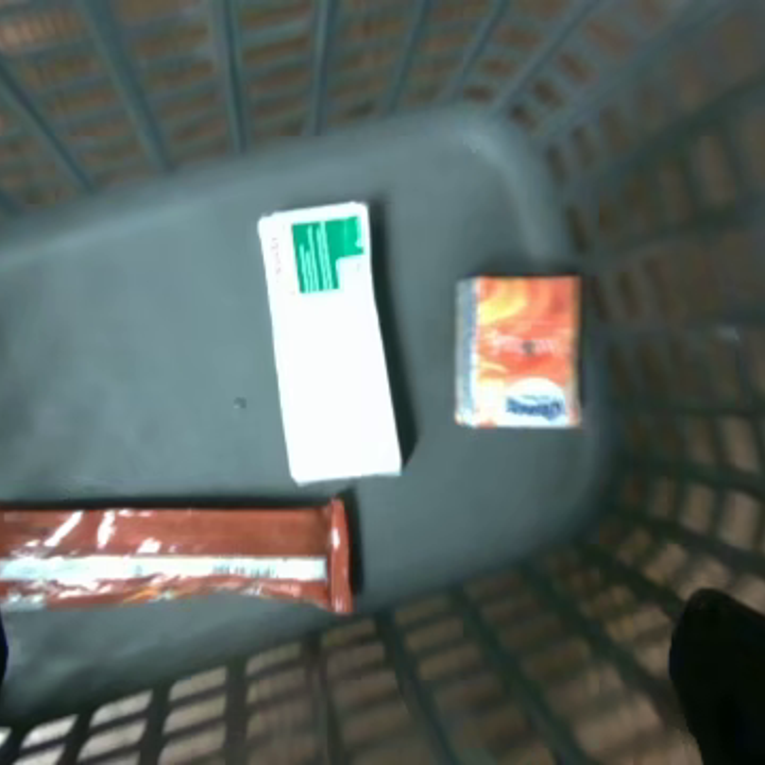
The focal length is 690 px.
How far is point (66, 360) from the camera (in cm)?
33.1
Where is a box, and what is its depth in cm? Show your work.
Position in the image: (315, 241)
Edges: (311, 210), (346, 477)
Size in pixels = √((346 - 311)² + (477 - 210)²) = 269 px
True size ≈ 12.5 cm
Distance = focal length × true size / size in pixels = 690 × 12.5 / 269 = 32.1 cm
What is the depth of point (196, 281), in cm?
33.5
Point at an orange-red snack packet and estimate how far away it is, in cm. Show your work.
Position in the image: (519, 309)
Edges: (518, 279), (518, 426)
Size in pixels = 426 - 279 = 147 px
True size ≈ 6.9 cm
Distance = focal length × true size / size in pixels = 690 × 6.9 / 147 = 32.4 cm
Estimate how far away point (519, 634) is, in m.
0.28
